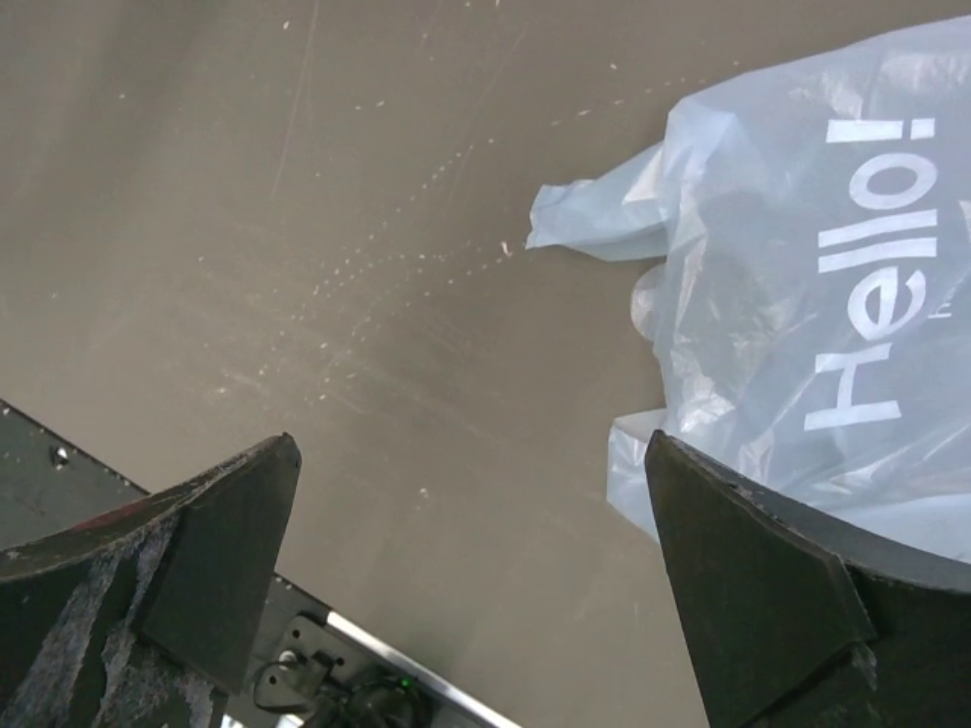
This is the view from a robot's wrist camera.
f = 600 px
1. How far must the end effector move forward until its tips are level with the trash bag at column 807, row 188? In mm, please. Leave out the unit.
232
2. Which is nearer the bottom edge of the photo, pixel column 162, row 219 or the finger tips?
the finger tips
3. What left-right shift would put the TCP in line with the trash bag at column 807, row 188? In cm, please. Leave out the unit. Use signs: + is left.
-20.0
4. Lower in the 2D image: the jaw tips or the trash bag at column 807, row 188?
the jaw tips
